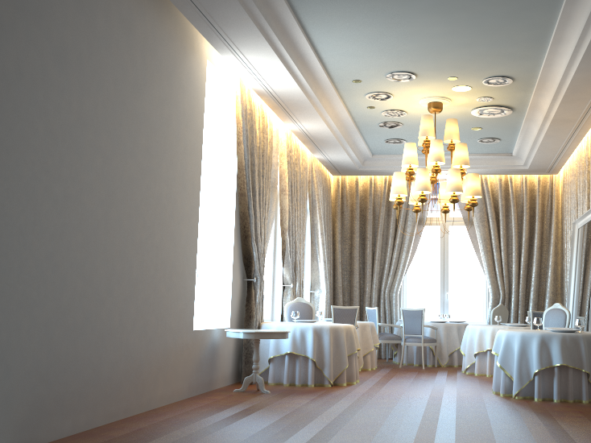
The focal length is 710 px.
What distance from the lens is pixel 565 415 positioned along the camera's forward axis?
7448 millimetres

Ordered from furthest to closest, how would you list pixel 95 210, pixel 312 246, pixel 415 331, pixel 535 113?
pixel 312 246 > pixel 415 331 > pixel 535 113 > pixel 95 210

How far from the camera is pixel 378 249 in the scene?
1576cm

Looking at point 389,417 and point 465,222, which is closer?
point 389,417

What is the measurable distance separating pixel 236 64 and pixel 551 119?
5.11 m

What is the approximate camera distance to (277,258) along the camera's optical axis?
12683mm

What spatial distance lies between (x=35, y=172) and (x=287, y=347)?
522cm

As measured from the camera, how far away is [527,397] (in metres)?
8.87

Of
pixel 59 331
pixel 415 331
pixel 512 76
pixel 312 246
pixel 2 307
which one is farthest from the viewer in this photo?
pixel 312 246

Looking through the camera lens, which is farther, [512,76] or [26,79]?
[512,76]

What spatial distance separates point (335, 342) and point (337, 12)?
14.9 feet

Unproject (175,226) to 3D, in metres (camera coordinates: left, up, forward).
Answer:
(1.31, -0.06, 7.91)

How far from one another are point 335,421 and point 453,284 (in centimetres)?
1596

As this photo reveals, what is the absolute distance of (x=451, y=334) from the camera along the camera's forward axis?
45.2 ft

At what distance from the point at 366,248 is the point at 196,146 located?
7977mm

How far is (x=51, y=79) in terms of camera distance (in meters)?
5.55

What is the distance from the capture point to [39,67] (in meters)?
5.40

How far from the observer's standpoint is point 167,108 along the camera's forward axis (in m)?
7.67

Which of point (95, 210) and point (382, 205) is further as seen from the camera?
point (382, 205)

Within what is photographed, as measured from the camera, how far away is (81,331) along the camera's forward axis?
6.01 metres

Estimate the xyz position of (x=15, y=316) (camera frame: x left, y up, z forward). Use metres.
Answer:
(1.96, -0.67, 5.14)

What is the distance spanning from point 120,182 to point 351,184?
33.2 feet

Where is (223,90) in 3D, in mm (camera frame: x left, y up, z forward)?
(1009, 1842, 10104)
